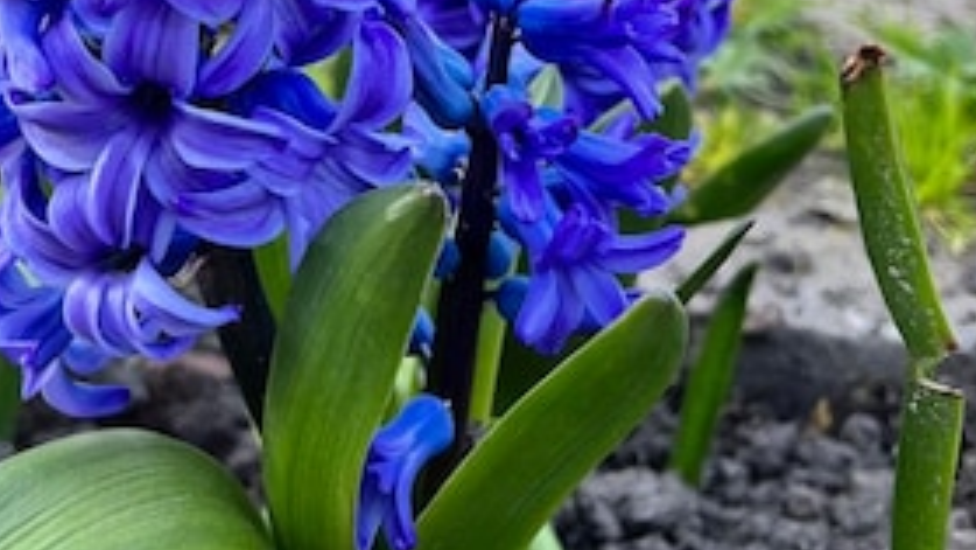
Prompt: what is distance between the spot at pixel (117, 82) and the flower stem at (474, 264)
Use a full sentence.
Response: From the spot at pixel (117, 82) to the flower stem at (474, 264) it is 9.0 centimeters.

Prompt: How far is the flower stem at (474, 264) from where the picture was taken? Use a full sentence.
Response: The flower stem at (474, 264) has a depth from the camera of 50.9 centimeters.

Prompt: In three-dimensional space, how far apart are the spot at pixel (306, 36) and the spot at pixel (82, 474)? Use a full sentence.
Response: The spot at pixel (306, 36) and the spot at pixel (82, 474) are 8.1 centimeters apart.

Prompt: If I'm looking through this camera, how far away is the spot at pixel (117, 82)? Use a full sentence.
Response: The image puts the spot at pixel (117, 82) at a depth of 44.3 centimeters.

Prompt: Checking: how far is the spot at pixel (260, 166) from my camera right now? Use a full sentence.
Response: From where the picture was taken, the spot at pixel (260, 166) is about 45.3 centimeters away.

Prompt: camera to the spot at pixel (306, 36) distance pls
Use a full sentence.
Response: As far as I can tell, the spot at pixel (306, 36) is 45.1 centimeters from the camera.

